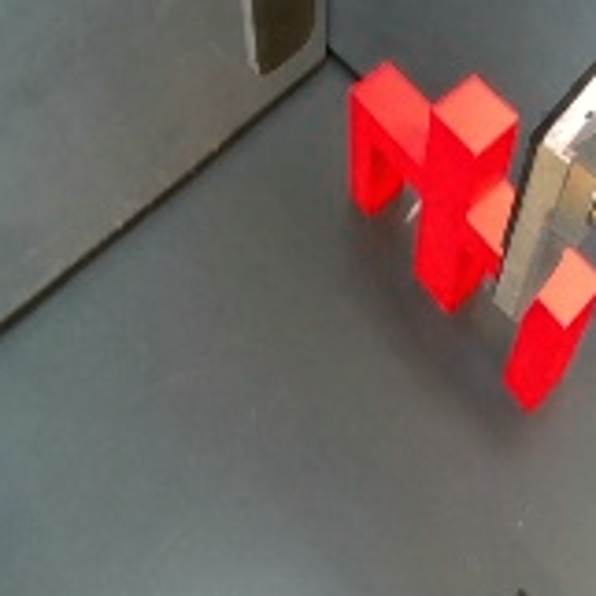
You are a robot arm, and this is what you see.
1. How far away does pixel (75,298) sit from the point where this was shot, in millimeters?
362 millimeters
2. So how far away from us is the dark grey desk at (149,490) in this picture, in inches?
12.1 inches
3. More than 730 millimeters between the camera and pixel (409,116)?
no
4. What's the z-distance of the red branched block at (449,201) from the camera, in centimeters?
28.8 centimeters
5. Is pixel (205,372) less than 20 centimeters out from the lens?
no
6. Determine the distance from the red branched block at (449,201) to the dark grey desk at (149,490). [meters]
0.189 meters
